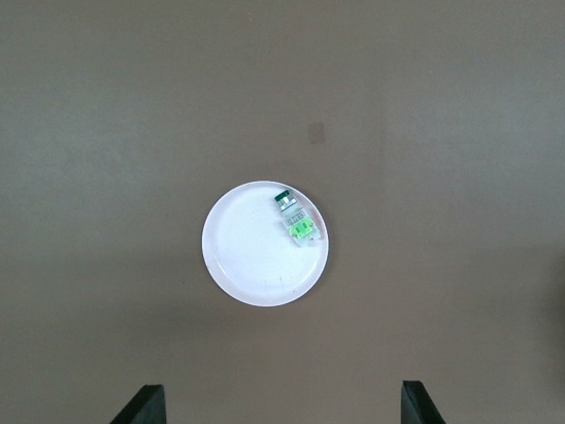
Prompt: Tell me how wide the white plate at (x=254, y=260) is. Report lengths in millimetres.
Response: 185

